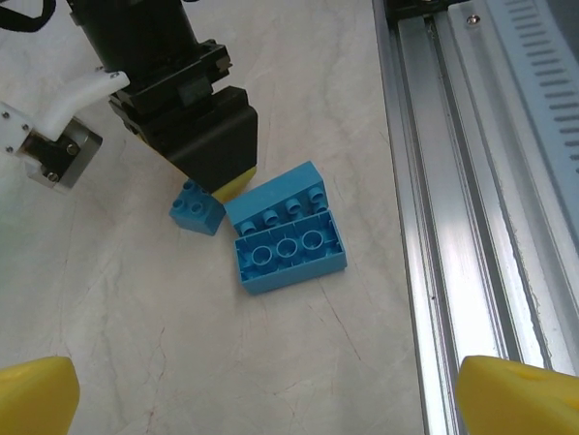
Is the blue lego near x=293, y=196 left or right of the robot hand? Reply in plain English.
Relative to my fingers, the blue lego near x=293, y=196 is on my right.
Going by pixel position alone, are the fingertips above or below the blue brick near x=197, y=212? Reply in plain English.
In the picture, the fingertips are below the blue brick near x=197, y=212.
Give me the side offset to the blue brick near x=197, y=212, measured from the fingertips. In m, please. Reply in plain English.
The lateral move that lines the hand up with the blue brick near x=197, y=212 is 0.047 m left.
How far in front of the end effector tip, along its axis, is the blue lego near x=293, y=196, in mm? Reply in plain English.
The blue lego near x=293, y=196 lies ahead of the gripper tips, along the gripper axis, by 158 mm.
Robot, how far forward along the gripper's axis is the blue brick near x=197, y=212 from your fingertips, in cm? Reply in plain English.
The approach-axis offset between the TCP and the blue brick near x=197, y=212 is 17.6 cm.
